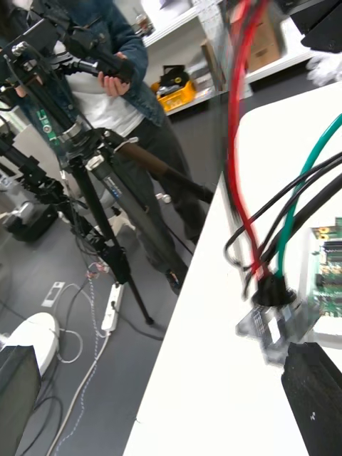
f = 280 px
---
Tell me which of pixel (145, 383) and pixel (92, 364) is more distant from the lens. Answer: pixel (92, 364)
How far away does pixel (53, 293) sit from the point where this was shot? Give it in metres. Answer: 2.39 m
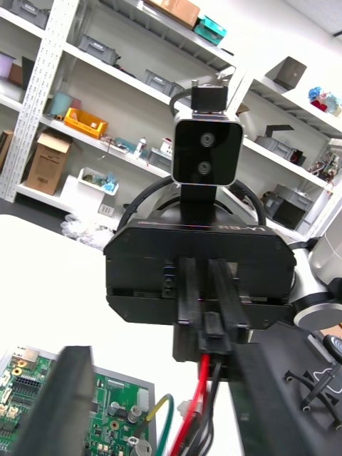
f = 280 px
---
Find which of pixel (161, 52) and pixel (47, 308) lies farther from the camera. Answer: pixel (161, 52)
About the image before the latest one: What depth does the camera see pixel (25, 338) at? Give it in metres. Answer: 2.06 m
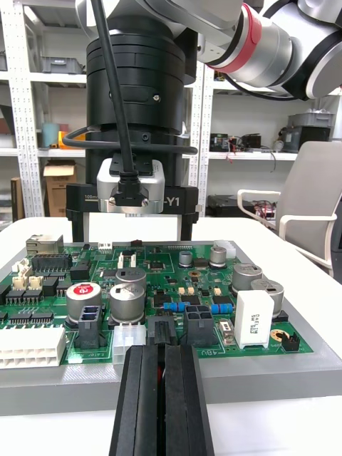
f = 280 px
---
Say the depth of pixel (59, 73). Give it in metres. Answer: 2.17 m
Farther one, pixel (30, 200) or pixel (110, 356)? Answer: pixel (30, 200)
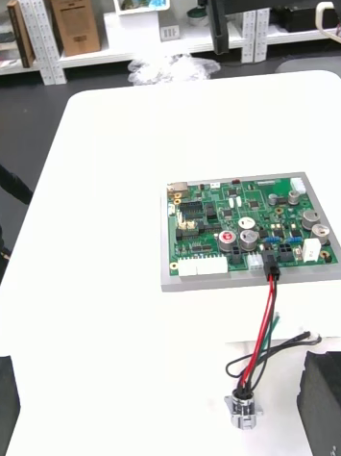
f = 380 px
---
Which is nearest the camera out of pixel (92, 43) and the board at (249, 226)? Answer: the board at (249, 226)
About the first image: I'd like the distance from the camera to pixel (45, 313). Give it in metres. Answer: 2.20 m
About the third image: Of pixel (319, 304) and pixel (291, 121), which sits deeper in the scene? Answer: pixel (291, 121)
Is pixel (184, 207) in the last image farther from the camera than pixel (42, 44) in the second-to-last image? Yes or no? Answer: no
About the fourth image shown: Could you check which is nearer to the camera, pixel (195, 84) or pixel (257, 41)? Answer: pixel (195, 84)
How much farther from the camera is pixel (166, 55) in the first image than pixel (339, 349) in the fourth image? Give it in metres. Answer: 2.38 m
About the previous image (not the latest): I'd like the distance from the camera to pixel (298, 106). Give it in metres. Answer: 2.94 m
